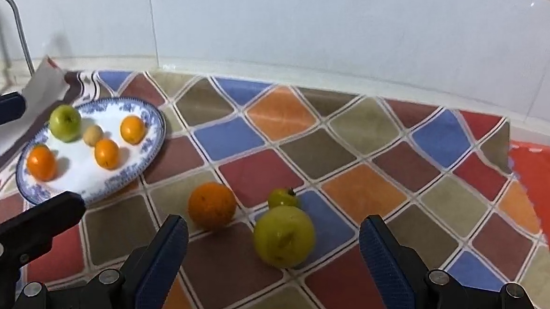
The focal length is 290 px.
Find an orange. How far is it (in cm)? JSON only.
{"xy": [212, 205], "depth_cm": 22.6}
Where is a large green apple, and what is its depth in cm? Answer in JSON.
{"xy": [283, 242], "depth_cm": 19.2}
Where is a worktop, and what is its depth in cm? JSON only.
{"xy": [363, 186], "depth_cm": 28.8}
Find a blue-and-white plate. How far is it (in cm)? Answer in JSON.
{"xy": [147, 155], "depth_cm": 30.0}
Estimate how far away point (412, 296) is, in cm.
6.5
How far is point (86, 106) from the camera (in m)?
0.38
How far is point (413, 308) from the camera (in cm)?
6.2
